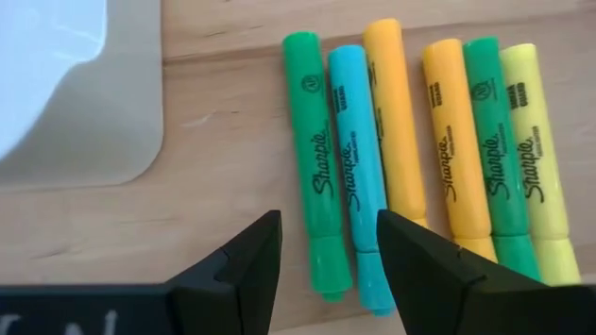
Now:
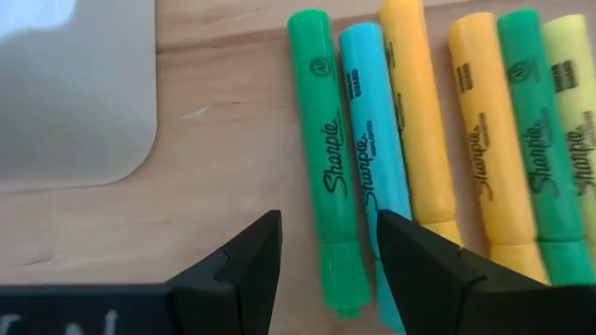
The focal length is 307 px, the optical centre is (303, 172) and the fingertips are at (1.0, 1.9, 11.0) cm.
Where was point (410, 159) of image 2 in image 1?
[387, 164]
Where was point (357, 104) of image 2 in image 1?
[343, 117]
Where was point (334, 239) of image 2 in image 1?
[321, 234]
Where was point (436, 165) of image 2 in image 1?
[410, 170]
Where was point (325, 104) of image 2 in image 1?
[315, 116]
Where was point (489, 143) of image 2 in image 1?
[455, 152]
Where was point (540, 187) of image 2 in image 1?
[496, 190]
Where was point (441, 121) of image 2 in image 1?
[415, 133]
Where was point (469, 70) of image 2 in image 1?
[440, 88]
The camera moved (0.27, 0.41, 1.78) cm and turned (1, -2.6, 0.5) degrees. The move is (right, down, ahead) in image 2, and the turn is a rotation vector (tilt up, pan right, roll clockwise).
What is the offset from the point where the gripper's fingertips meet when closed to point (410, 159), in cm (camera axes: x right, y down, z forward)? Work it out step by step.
In image 1: (387, 164)
Lens distortion: small
With the camera's turn undone = (387, 164) rotated by (-1, 2.6, -0.5) degrees = (402, 168)
Shift in y = 168 − 159 = 9 px, too small to triangulate
Depth ≈ 12.5 cm
Right of the camera = (x − centre x) × depth ÷ focal length = (410 − 303) × 12.5 ÷ 307 = 4.4 cm
Down from the camera = (y − centre y) × depth ÷ focal length = (159 − 172) × 12.5 ÷ 307 = -0.5 cm
Offset = (right, down, depth) − fingertips = (4.4, -0.5, 12.5) − (1.0, 1.9, 11.0) = (3.4, -2.4, 1.5) cm
Would the fingertips close on that exact spot? no
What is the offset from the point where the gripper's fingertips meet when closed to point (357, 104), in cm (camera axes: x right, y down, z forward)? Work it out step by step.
In image 1: (343, 117)
Lens distortion: small
With the camera's turn undone = (343, 117) rotated by (-1, 2.6, -0.5) degrees = (357, 122)
Shift in y = 122 − 104 = 18 px
Pixels from centre = 122 − 172 = -50 px
Depth = (focal length × move down − pixels from centre × move ahead) ÷ shift = (307 × 0.41 − (-50) × 1.78) ÷ 18 = (125.87 − (-89)) ÷ 18 = 214.87 ÷ 18 = 11.9 cm
Right of the camera = (x − centre x) × depth ÷ focal length = (357 − 303) × 11.9 ÷ 307 = 2.1 cm
Down from the camera = (y − centre y) × depth ÷ focal length = (104 − 172) × 11.9 ÷ 307 = -2.6 cm
Offset = (right, down, depth) − fingertips = (2.1, -2.6, 11.9) − (1.0, 1.9, 11.0) = (1.1, -4.5, 0.9) cm
Would the fingertips close on that exact spot? no
